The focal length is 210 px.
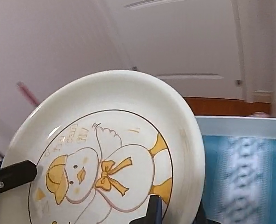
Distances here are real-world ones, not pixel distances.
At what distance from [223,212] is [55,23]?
122.7 centimetres

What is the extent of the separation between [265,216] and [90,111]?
243mm

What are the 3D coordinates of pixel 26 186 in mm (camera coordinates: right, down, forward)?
(-116, 68, 186)

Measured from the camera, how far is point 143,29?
1376mm

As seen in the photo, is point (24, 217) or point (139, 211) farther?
point (24, 217)

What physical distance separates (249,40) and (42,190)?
131.3cm

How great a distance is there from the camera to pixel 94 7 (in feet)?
4.413

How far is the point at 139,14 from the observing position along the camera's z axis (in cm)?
130.4

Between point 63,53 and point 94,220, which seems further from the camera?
point 63,53

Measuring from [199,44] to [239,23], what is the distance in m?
0.303

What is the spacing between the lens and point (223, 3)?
103.9cm

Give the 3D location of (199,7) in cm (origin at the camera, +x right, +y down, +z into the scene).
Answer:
(32.5, -63.1, 111.7)

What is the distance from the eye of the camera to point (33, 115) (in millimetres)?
212

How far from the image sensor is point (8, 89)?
878 mm

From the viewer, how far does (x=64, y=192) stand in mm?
178

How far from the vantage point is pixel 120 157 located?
168 millimetres

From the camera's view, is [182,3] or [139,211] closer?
[139,211]

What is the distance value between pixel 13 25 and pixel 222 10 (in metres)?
1.112

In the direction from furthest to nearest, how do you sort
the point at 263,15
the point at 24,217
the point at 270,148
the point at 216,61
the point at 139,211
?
the point at 216,61
the point at 263,15
the point at 270,148
the point at 24,217
the point at 139,211

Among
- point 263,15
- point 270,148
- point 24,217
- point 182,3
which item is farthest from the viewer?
point 182,3

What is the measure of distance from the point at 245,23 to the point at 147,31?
629mm

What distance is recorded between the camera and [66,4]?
1146mm

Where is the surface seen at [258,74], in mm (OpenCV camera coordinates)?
(789, -280, 1257)
